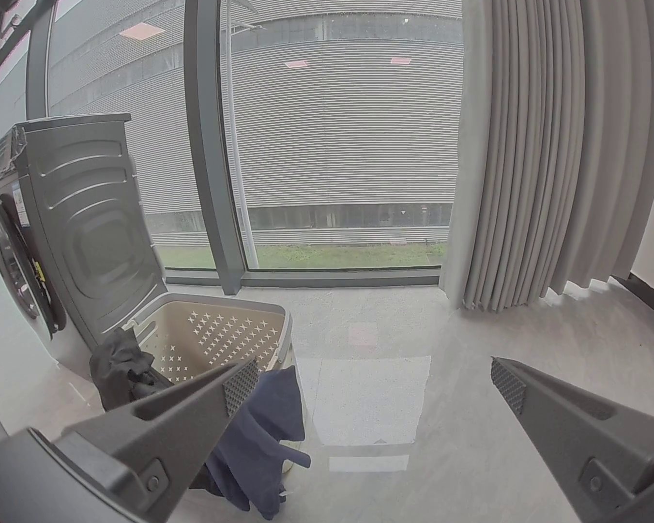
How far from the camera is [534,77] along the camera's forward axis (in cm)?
48.3

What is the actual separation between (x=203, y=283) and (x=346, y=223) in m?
0.818

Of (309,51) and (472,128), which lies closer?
(472,128)

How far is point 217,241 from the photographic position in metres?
1.082

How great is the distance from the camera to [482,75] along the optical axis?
0.536 metres

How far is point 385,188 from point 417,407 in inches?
32.72

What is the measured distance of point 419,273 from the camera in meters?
1.152

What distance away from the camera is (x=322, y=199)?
3.595 ft

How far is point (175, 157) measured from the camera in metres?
1.065

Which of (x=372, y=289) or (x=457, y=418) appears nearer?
(x=457, y=418)

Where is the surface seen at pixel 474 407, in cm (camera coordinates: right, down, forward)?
(39.1, 42.0, 58.0)

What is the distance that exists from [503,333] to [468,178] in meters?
0.588

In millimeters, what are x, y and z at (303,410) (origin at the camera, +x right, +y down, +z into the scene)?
(-75, 417, 663)

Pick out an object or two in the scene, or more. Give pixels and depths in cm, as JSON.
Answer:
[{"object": "basket", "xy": [209, 333], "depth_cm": 64.6}, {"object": "navy garment", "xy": [256, 438], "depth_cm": 34.9}]

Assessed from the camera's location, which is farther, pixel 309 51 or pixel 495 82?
pixel 309 51

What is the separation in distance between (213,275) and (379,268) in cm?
86.6

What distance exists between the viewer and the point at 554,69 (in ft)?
1.516

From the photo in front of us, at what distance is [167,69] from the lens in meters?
0.863
